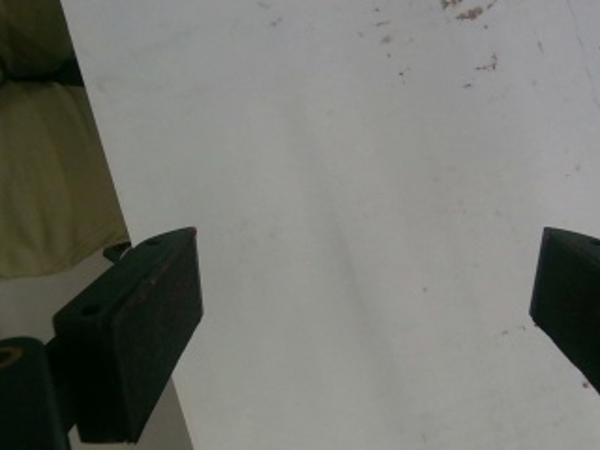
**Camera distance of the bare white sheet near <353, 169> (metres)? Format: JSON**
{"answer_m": 0.249}

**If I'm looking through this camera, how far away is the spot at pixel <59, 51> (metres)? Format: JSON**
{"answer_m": 0.428}

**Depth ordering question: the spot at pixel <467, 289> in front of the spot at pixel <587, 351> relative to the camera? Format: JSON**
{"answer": false}

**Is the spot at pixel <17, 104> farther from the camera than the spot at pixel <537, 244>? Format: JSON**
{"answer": true}

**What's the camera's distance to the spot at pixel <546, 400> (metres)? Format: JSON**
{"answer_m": 0.243}

